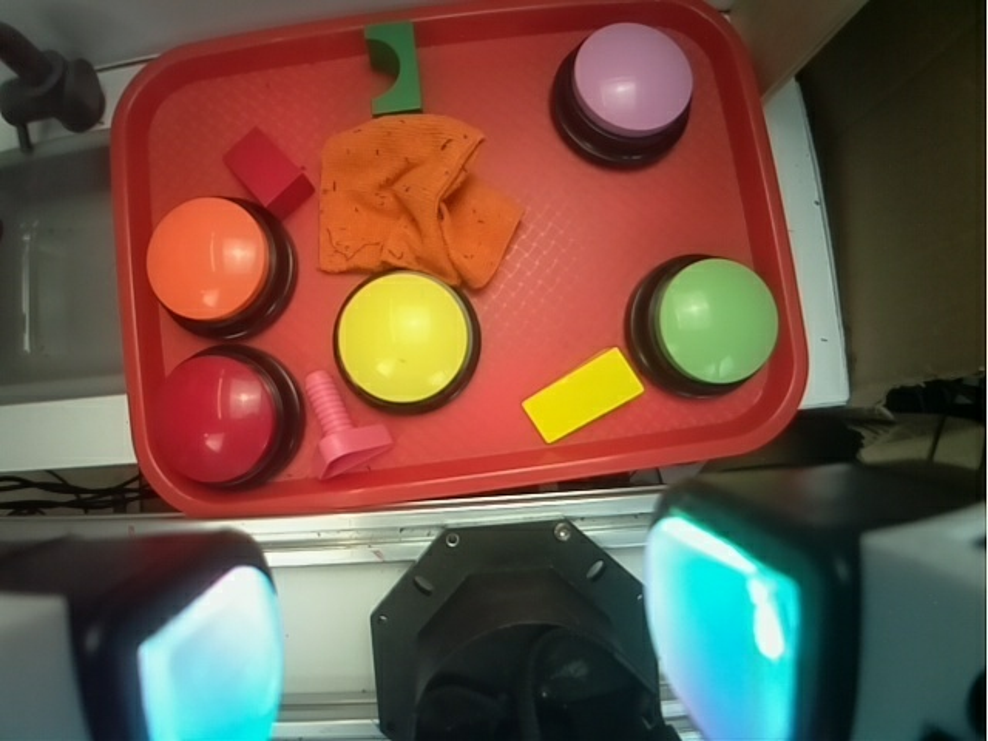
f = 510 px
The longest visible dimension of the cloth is 122 mm.
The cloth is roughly 85 mm across.
